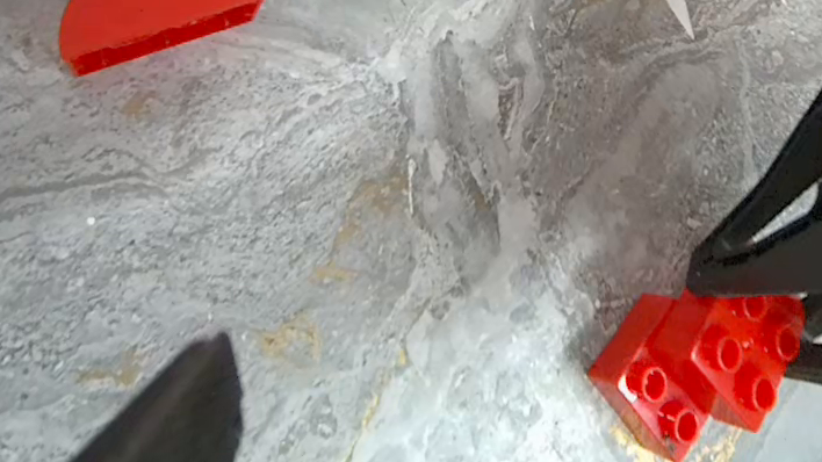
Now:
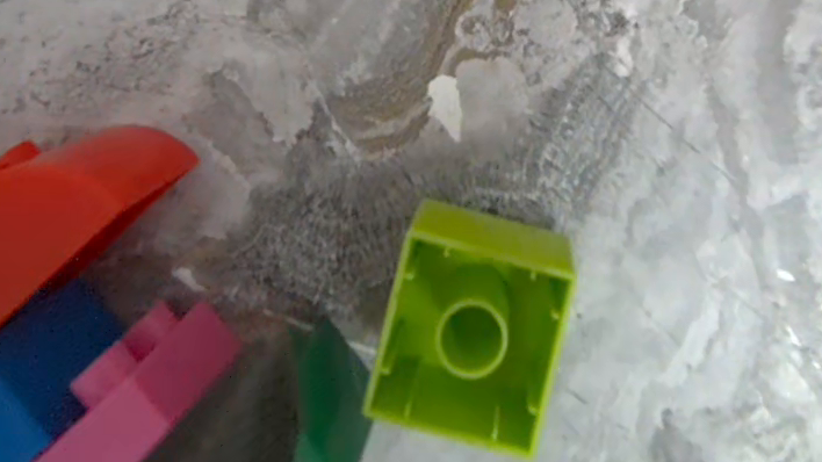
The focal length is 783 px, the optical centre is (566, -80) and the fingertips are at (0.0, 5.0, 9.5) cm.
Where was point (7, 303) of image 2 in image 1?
out of view
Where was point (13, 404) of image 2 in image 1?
out of view
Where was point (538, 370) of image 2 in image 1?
out of view
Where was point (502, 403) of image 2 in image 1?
out of view
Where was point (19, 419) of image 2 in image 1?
out of view
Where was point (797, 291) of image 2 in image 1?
[540, 0]
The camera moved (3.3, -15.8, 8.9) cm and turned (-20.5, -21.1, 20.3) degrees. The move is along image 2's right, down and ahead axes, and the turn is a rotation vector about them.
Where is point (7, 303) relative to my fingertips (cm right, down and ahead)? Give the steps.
Same point in image 1: out of view, so can't triangulate
Estimated depth ≈ 12.9 cm
Right of the camera ≈ -9.2 cm
Down from the camera ≈ 5.9 cm
From the fingertips = (right, down, depth) - fingertips = (-9.2, 5.9, 12.9) - (0.0, 5.0, 9.5) = (-9.2, 0.9, 3.4) cm
Between the fingers? no
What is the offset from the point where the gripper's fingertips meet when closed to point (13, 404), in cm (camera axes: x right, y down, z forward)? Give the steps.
Same point in image 1: out of view, so can't triangulate
Estimated depth ≈ 12.8 cm
Right of the camera ≈ -9.1 cm
Down from the camera ≈ 7.4 cm
From the fingertips = (right, down, depth) - fingertips = (-9.1, 7.4, 12.8) - (0.0, 5.0, 9.5) = (-9.1, 2.4, 3.3) cm
Between the fingers? no
